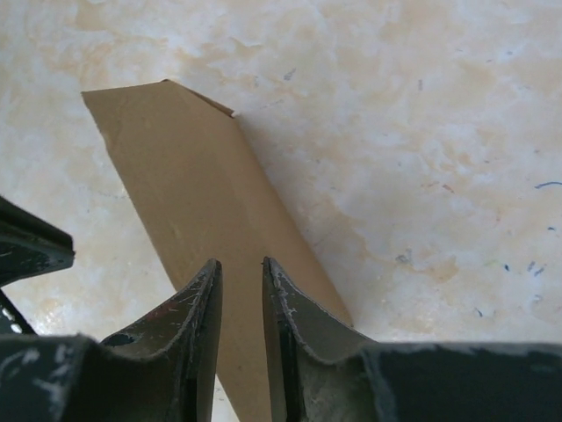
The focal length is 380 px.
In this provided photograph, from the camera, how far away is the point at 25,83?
12.91 inches

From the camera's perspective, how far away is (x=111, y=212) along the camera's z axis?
0.309 m

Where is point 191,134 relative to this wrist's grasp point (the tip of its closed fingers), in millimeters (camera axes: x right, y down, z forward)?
(-34, -63, 57)

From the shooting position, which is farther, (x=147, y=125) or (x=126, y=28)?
(x=126, y=28)

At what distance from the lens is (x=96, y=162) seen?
0.313 m

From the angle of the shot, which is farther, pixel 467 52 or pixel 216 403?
pixel 216 403

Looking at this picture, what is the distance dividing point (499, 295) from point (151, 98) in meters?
0.246

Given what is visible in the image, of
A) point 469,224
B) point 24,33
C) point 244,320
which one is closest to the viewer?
point 244,320

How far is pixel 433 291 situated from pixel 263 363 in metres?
0.143

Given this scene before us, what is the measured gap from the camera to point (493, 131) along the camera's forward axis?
0.257 m

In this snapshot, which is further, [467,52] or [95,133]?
[95,133]

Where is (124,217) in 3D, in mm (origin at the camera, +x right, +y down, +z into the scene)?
(-131, 6, 307)

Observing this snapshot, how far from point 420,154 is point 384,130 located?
2.9 cm

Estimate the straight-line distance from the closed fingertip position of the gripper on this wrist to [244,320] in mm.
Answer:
41

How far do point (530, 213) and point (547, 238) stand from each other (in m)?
0.018

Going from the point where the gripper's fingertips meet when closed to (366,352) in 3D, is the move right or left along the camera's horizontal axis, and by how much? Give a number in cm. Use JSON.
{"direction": "right", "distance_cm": 2.4}

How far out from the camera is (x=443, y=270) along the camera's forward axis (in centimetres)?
26.1

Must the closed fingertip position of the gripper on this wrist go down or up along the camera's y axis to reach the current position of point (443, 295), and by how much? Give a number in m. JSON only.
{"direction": "down", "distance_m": 0.035}

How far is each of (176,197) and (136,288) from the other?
0.476 ft

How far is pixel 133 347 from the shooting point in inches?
2.56

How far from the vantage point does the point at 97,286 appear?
311 mm

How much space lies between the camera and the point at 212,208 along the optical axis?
0.196 metres

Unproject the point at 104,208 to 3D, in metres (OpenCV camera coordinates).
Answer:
(-0.150, -0.002, 0.311)

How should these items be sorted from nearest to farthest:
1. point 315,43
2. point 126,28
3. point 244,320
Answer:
1. point 244,320
2. point 315,43
3. point 126,28

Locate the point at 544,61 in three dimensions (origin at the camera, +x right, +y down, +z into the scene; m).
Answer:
(0.166, -0.094, 0.252)

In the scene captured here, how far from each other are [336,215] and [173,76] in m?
0.170

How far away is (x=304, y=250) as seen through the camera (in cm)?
26.6
